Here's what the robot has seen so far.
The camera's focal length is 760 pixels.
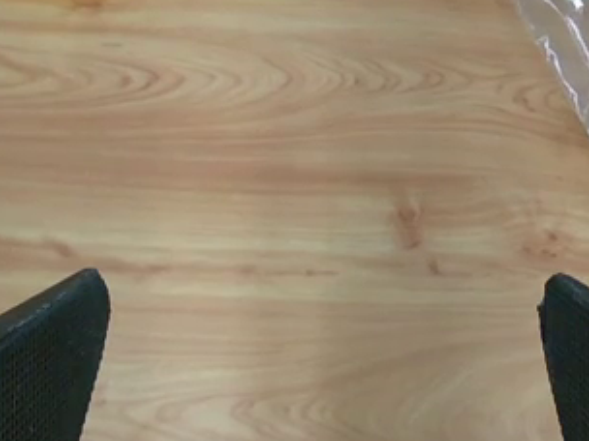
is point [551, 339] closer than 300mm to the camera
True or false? true
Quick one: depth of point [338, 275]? Depth: 460mm.
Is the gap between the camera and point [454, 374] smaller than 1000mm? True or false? true
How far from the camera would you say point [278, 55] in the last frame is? Around 490mm.
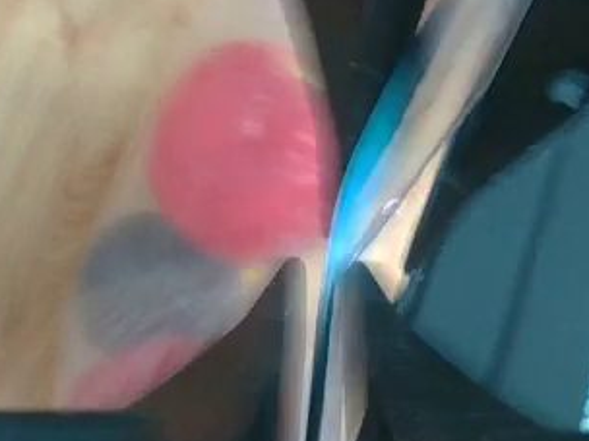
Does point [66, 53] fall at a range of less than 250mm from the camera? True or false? false
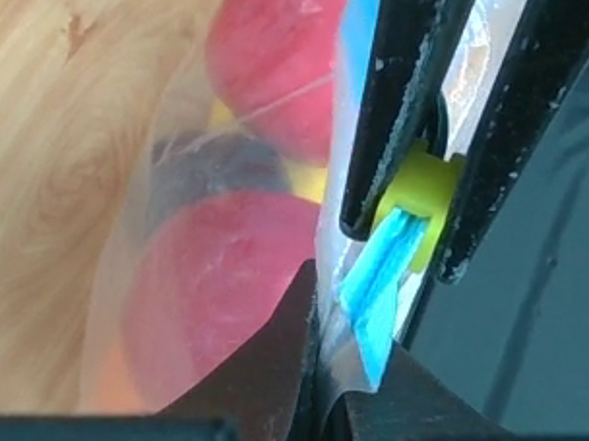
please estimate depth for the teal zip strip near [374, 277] Estimated at 91mm.
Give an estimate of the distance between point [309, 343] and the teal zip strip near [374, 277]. Roughly 19mm in a straight line.
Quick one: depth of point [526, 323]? Roughly 393mm from the viewpoint.
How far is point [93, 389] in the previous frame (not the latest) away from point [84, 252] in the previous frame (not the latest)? ~62mm
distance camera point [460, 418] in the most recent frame The camera is 79mm from point [460, 418] in the most recent frame.
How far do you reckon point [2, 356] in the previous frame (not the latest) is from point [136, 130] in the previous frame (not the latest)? It comes to 118mm.
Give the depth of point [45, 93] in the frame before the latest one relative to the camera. Somewhere near 354mm.
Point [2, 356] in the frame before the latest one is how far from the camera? About 338mm from the camera.
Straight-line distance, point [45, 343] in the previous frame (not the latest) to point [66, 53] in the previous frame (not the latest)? 135mm
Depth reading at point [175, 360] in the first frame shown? 450mm from the camera.
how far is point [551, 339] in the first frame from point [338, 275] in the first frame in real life ~318mm
